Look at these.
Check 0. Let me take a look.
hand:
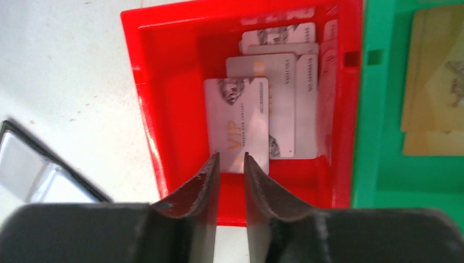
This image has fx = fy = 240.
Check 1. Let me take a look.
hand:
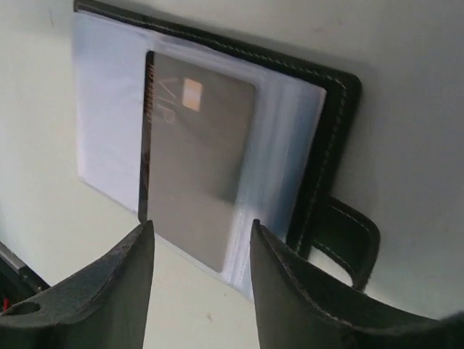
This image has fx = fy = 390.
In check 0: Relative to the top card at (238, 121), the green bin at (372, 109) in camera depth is closer.
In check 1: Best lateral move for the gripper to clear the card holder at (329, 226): left.
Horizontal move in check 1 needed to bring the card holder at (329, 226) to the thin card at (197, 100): left.
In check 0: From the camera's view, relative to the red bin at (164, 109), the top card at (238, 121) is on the right.
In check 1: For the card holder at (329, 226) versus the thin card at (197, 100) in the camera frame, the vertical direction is down.
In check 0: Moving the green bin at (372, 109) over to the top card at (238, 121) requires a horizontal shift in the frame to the left.
